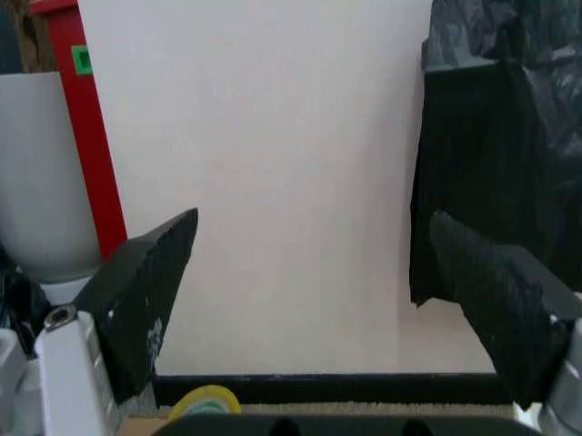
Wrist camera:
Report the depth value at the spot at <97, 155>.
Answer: approx. 62.3 centimeters
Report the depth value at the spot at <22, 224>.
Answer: approx. 71.0 centimeters
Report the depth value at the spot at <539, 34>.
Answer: approx. 32.7 centimeters
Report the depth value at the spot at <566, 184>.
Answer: approx. 36.6 centimeters
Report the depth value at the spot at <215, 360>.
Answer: approx. 58.6 centimeters
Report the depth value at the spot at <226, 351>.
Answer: approx. 57.8 centimeters
